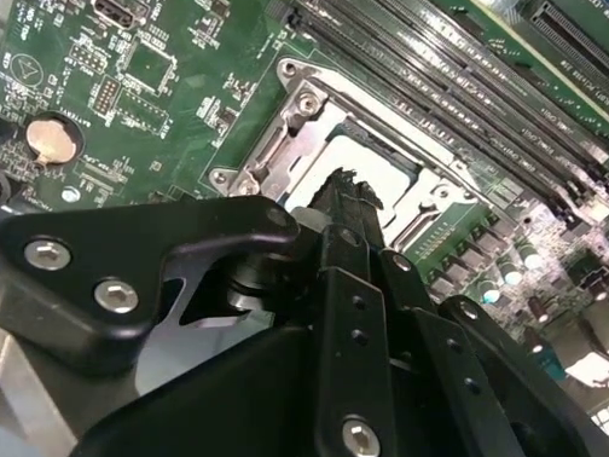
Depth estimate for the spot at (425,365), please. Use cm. 8.7 centimetres.
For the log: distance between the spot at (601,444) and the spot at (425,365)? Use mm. 34 millimetres.
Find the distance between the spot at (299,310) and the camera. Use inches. 4.1 inches.
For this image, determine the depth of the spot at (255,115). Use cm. 19.4 centimetres.
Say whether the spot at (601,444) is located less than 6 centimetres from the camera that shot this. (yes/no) No.
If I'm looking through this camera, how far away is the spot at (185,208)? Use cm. 9.7 centimetres.
